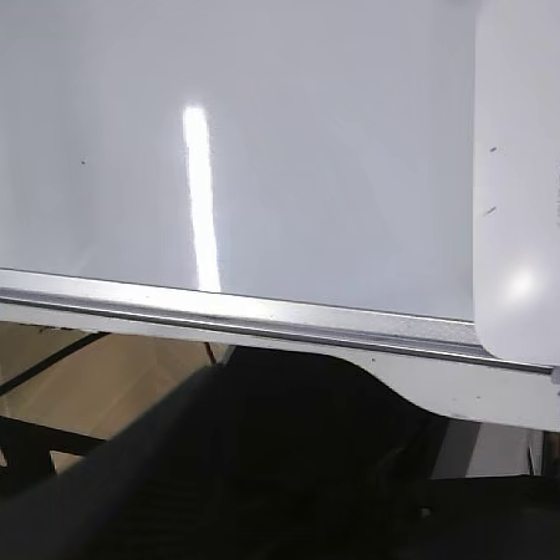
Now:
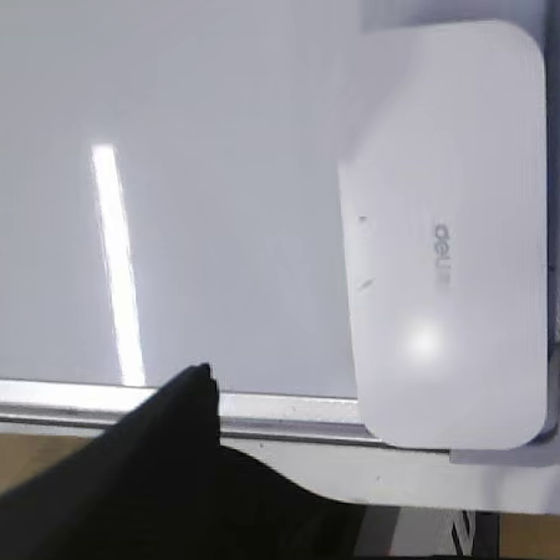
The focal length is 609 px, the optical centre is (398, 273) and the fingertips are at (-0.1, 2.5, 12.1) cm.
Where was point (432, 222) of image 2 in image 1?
[559, 155]
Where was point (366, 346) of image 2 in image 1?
[486, 267]
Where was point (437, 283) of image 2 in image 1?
[558, 213]
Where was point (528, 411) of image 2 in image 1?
out of view
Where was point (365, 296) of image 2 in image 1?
[488, 221]
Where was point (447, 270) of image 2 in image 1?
out of view
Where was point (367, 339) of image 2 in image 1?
[487, 260]
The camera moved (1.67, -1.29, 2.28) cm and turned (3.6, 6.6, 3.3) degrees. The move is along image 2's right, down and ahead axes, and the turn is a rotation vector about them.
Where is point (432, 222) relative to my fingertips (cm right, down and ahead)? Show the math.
In image 1: (559, 155)
Lens distortion: small
Corrected for the turn = (559, 155) rotated by (-3.6, -6.6, -3.3) degrees = (479, 190)
Shift in x = 479 - 432 = 47 px
Pixels from centre = 479 - 398 = 81 px
Depth = (focal length * move right - pixels from centre * move ahead) / shift = (609 * 1.67 - 81 * 2.28) / 47 = (1017.03 - 184.68) / 47 = 832.35 / 47 = 17.7 cm
Right of the camera = (x - centre x) * depth / focal length = (432 - 398) * 17.7 / 609 = 1.0 cm
Down from the camera = (y - centre y) * depth / focal length = (222 - 273) * 17.7 / 609 = -1.5 cm
Offset = (right, down, depth) - fingertips = (1.0, -1.5, 17.7) - (-0.1, 2.5, 12.1) = (1.1, -4.0, 5.6) cm
Would closing now pinch that exact spot? no
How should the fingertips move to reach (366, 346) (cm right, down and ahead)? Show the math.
In image 1: (486, 267)
Lens distortion: small
Corrected for the turn = (486, 267) rotated by (-3.6, -6.6, -3.3) degrees = (416, 302)
Shift in x = 416 - 366 = 50 px
Pixels from centre = 416 - 398 = 18 px
Depth = (focal length * move right - pixels from centre * move ahead) / shift = (609 * 1.67 - 18 * 2.28) / 50 = (1017.03 - 41.04) / 50 = 975.99 / 50 = 19.5 cm
Right of the camera = (x - centre x) * depth / focal length = (366 - 398) * 19.5 / 609 = -1.0 cm
Down from the camera = (y - centre y) * depth / focal length = (346 - 273) * 19.5 / 609 = 2.3 cm
Offset = (right, down, depth) - fingertips = (-1.0, 2.3, 19.5) - (-0.1, 2.5, 12.1) = (-0.9, -0.2, 7.4) cm
Would closing now pinch that exact spot? no
